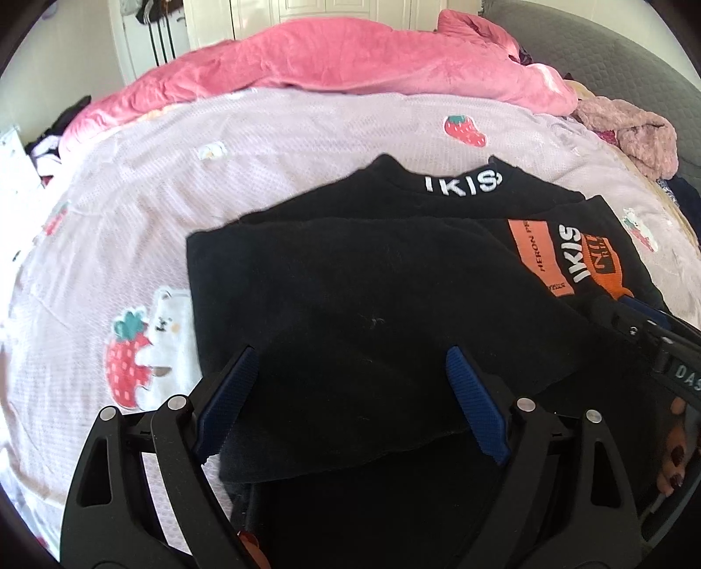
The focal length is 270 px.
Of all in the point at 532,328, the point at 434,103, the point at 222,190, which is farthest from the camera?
the point at 434,103

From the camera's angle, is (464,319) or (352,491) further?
(464,319)

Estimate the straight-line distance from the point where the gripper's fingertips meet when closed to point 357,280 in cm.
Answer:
3.5

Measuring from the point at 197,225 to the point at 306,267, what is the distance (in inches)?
4.74

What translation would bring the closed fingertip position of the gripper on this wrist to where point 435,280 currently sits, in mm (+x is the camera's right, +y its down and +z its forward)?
(47, -34, 13)

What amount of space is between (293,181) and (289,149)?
0.200ft

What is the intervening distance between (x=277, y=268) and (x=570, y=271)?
0.21 metres

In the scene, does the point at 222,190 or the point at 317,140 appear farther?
the point at 317,140

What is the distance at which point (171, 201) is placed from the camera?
0.677 ft

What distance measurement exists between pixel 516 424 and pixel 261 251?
143 mm

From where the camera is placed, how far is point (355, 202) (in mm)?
186

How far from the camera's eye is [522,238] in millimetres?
176

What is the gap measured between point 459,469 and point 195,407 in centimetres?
11.4

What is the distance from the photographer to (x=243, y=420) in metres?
0.09

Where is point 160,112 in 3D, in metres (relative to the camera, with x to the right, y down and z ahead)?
(-0.410, -0.362, 0.388)

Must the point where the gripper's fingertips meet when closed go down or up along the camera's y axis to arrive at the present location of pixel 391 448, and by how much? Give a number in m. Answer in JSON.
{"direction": "down", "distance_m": 0.032}

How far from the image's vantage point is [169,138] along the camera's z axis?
0.28 m

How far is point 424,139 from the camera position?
0.905 feet

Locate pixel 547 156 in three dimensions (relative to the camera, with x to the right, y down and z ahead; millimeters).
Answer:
(288, -180, 286)

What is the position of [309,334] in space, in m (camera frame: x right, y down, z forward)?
(-0.019, 0.025, 0.122)

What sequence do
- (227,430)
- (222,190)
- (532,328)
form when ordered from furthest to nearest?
(222,190), (532,328), (227,430)

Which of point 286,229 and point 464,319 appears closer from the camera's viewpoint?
point 464,319

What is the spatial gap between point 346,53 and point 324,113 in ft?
0.54

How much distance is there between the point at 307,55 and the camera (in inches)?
13.57

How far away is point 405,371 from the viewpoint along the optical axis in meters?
0.11

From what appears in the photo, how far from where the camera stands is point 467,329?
127mm

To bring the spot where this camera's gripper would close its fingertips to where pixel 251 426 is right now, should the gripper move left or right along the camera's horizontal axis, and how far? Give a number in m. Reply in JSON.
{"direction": "left", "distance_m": 0.040}
